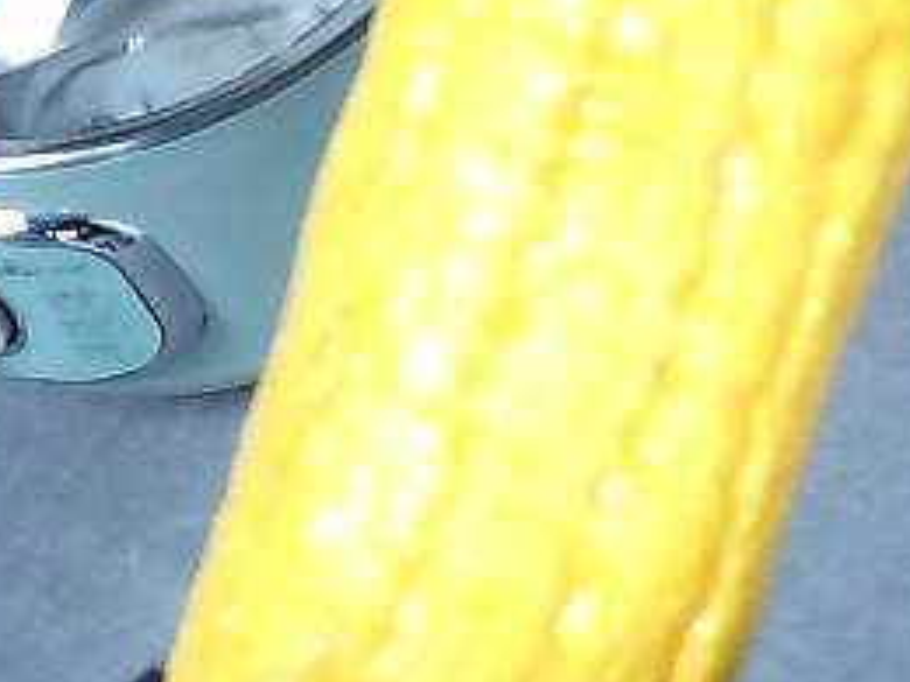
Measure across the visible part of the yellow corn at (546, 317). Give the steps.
Actual span ≈ 3.5 cm
Edge pixels: (301, 244), (824, 401)
Span in the image = √((824 − 301)² + (401 − 244)²) = 546 px
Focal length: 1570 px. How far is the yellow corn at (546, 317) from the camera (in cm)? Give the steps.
Depth = focal length × actual span / span in the image = 1570 × 3.5 / 546 = 10.1 cm
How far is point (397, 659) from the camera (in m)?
0.094
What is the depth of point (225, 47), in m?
0.519
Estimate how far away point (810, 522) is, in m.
0.438
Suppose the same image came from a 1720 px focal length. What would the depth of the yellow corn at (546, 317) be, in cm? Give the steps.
Depth = focal length × actual span / span in the image = 1720 × 3.5 / 546 = 11.0 cm
